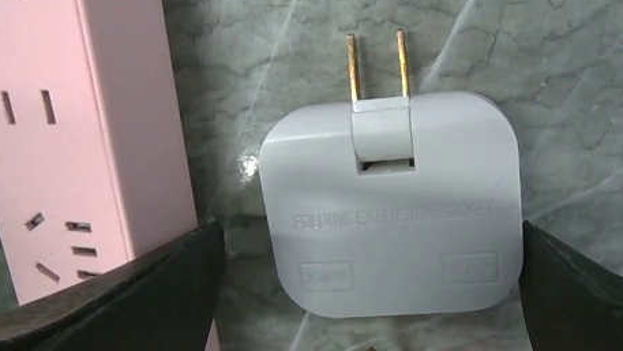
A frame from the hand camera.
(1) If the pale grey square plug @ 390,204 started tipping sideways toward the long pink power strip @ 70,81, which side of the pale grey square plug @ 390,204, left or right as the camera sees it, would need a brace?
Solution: Left.
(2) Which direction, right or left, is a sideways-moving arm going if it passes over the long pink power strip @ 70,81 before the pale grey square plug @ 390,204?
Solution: Right.
